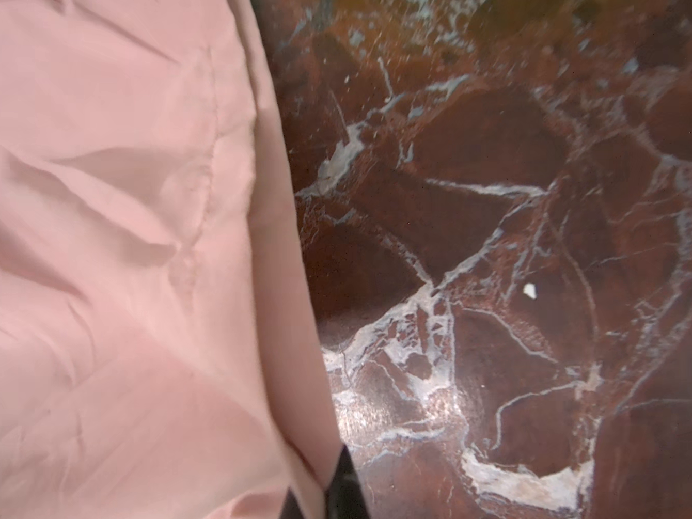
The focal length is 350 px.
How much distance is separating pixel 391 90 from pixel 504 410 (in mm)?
165

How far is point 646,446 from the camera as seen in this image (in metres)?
0.18

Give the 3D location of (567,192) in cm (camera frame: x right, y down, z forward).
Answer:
(10.9, -3.1, 18.1)

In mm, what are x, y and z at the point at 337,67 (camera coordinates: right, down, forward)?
(-5, -94, 182)

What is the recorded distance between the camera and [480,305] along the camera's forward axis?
0.18m

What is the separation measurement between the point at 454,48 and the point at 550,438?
192mm

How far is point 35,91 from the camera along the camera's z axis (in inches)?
6.62

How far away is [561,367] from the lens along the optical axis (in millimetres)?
185

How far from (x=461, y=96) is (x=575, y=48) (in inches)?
2.21

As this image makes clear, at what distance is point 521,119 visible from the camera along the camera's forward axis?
18.0 centimetres

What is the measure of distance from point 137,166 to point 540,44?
209 millimetres

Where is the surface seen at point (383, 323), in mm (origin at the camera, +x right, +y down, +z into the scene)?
(19, 32, 187)

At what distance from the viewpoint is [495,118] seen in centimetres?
18.1

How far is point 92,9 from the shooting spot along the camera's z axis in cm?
16.6

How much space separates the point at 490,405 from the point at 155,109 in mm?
225

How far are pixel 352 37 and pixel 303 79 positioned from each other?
0.104 ft

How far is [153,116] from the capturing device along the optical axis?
17.2cm

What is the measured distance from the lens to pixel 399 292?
0.612 ft
